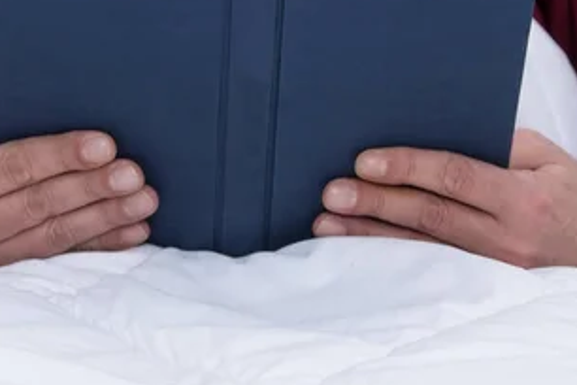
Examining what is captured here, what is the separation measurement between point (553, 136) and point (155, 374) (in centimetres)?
47

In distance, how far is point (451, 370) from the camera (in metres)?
0.72

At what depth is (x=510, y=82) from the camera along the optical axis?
34.4 inches

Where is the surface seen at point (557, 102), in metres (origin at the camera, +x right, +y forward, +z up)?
(0.23, 1.10, 0.08)

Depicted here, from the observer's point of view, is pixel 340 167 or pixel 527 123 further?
pixel 527 123

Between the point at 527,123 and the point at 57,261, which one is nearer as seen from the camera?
the point at 57,261

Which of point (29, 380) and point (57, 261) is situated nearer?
point (29, 380)

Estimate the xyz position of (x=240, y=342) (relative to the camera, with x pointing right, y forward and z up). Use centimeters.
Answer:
(-3, 78, -9)

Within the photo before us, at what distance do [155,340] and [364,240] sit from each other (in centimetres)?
16

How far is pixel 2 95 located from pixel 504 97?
13.4 inches

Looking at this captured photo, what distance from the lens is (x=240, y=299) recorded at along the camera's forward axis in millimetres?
848

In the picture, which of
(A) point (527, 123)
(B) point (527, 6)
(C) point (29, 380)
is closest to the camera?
(C) point (29, 380)

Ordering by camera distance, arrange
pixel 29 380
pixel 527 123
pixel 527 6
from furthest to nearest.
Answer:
pixel 527 123
pixel 527 6
pixel 29 380

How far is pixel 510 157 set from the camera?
0.94m

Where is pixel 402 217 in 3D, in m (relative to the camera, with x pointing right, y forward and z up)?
(0.08, 0.90, -0.02)

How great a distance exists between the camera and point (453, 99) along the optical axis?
2.86ft

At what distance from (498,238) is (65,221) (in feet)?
1.00

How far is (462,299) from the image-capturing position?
2.68 ft

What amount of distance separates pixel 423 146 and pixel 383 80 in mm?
67

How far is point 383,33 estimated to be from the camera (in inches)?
33.0

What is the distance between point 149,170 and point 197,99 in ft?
0.23

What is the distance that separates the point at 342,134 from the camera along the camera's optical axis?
871mm

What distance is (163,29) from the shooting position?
82 centimetres
